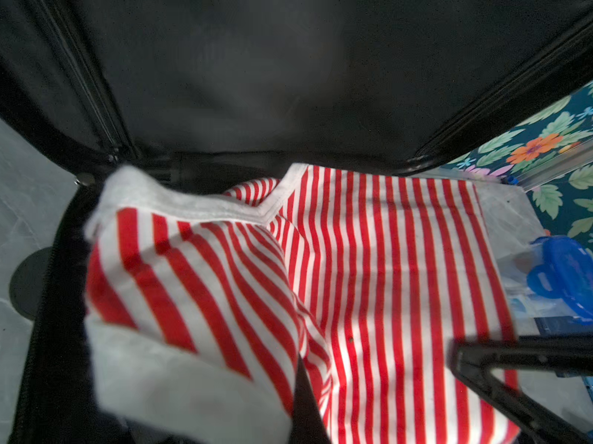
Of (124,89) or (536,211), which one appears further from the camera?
(536,211)

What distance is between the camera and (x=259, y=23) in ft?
0.44

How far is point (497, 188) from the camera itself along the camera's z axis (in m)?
0.58

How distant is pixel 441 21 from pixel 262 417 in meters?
0.20

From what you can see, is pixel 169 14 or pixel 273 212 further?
pixel 273 212

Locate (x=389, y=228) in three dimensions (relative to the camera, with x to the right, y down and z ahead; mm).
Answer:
(67, 5, 184)

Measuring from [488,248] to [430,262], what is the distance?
0.04m

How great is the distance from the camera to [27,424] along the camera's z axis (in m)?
0.12

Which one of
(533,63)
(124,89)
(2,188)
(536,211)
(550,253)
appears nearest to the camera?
(124,89)

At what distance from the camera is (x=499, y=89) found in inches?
7.80

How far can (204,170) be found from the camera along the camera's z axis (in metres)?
0.21

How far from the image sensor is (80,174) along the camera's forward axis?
6.83 inches

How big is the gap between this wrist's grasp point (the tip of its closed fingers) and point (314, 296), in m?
0.08

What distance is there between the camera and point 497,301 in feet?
0.49

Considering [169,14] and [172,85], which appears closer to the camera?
[169,14]

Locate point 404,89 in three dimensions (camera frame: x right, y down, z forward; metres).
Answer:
(0.079, -0.092, 0.189)

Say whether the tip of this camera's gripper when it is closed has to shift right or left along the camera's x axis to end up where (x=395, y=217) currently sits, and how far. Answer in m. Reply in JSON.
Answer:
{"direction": "right", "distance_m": 0.078}

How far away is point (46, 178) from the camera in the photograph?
25.5 cm

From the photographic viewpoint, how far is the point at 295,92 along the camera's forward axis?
0.579 feet

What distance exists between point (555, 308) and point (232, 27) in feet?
1.33

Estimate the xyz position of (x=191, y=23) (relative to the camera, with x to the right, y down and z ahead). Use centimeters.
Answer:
(-5.5, -9.7, 12.8)

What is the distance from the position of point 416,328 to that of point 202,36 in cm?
19.5

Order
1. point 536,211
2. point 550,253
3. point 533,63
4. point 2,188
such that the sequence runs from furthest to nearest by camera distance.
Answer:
point 536,211, point 550,253, point 2,188, point 533,63

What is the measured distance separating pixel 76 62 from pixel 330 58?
144 mm

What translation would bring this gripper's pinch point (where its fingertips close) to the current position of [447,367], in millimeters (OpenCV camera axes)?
(86, 21, 43)

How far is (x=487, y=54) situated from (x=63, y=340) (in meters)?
0.32

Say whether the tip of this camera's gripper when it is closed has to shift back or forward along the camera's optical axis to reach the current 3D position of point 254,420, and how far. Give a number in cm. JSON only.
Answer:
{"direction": "back", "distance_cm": 3.3}
